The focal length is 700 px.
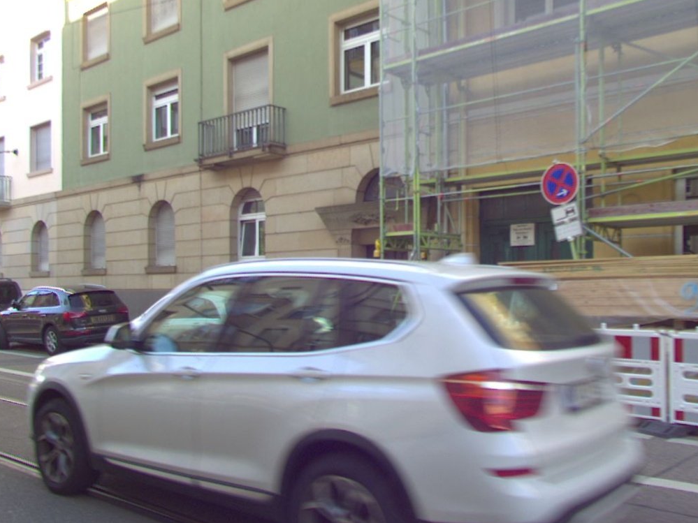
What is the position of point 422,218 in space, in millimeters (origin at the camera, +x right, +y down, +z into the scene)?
(1482, -854, 14076)

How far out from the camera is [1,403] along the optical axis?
32.7ft

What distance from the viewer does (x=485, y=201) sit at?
12.3 m

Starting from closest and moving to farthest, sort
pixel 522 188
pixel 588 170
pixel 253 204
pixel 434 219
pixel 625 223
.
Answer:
pixel 625 223 < pixel 588 170 < pixel 522 188 < pixel 434 219 < pixel 253 204

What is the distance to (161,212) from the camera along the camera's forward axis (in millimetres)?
21028

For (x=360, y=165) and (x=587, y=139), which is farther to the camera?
(x=360, y=165)

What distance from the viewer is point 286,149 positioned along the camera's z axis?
17121mm

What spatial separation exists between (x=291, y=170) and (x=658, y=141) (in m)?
9.29

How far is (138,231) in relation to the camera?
21.4 m

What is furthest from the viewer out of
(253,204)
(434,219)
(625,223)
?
(253,204)

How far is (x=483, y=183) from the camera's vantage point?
12760 millimetres

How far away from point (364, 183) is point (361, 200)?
41cm

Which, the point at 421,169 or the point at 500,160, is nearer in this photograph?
the point at 500,160

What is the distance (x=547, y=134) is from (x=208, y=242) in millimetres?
9930

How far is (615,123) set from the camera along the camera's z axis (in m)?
10.0

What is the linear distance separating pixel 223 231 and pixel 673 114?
11.4 meters

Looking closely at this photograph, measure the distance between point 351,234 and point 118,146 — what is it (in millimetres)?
10595

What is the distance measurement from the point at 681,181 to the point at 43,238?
22.7 m

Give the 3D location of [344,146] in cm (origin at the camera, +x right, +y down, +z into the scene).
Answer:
(-10, -252, 1582)

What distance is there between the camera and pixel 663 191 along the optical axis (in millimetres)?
11306

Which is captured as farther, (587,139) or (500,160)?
(500,160)

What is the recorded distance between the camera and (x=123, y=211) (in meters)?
22.0

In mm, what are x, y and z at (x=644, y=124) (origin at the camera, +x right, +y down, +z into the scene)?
(4870, -2186, 11527)
